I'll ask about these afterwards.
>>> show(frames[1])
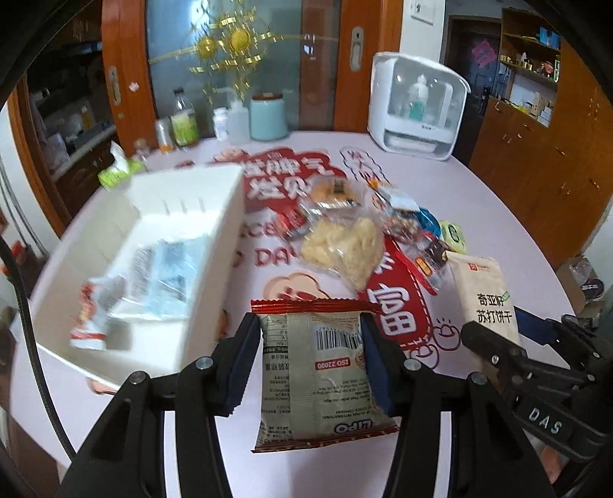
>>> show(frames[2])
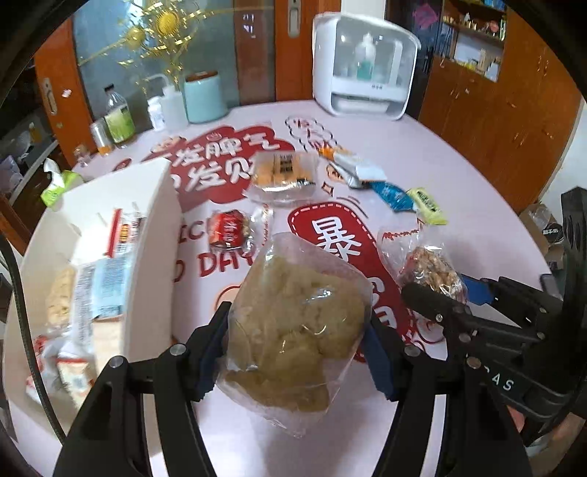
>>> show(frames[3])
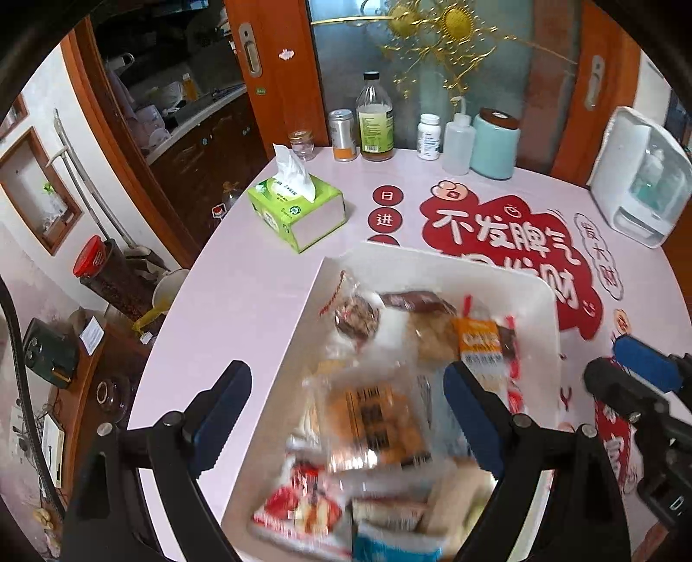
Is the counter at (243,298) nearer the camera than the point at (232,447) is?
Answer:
No.
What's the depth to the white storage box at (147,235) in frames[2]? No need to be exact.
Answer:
Approximately 16 centimeters.
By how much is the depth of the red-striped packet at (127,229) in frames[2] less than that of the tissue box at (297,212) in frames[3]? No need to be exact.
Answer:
11 centimeters.
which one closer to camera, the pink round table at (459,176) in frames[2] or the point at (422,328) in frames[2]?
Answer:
The point at (422,328) in frames[2].
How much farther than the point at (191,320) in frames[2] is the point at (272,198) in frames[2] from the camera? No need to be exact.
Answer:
Approximately 6 centimeters.
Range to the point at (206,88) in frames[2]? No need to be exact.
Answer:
Approximately 40 centimeters.
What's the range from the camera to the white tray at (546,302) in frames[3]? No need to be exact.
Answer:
Approximately 20 centimeters.
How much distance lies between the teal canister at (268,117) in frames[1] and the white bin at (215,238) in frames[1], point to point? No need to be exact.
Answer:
Approximately 47 centimeters.
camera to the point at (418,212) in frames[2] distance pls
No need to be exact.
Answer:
Approximately 28 centimeters.
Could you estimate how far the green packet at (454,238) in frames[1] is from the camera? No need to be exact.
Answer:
Approximately 31 centimeters.
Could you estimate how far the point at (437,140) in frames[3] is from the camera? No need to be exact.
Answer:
Approximately 44 centimeters.
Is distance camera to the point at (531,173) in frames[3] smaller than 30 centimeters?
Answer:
No.
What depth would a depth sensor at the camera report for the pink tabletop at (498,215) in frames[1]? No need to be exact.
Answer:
Approximately 41 centimeters.
